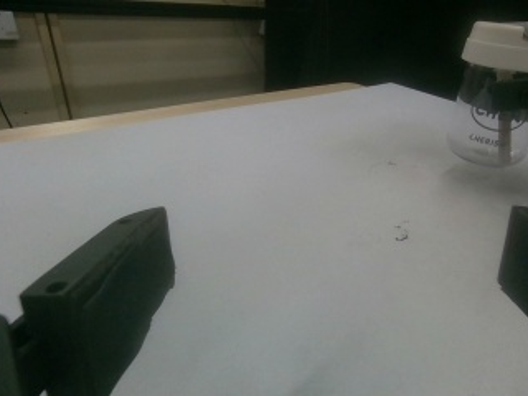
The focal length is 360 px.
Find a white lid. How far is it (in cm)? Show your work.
Pixel: (527, 47)
Endpoints: (519, 70), (524, 24)
Size in the image = √((524 - 519)² + (70 - 24)²) = 46 px
Physical size ≈ 3.3 cm
Depth = focal length × physical size / size in the image = 360 × 3.3 / 46 = 25.8 cm
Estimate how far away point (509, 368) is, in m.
0.177
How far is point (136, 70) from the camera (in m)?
1.445
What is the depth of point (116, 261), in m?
0.068
